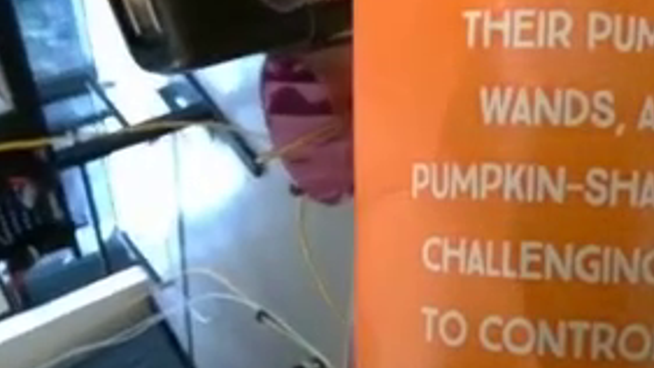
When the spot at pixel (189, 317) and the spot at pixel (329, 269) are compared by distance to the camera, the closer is the spot at pixel (329, 269).
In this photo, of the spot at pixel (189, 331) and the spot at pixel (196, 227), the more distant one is the spot at pixel (189, 331).
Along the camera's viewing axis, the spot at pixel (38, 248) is 8 ft out.
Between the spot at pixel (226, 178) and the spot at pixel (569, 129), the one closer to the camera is the spot at pixel (569, 129).
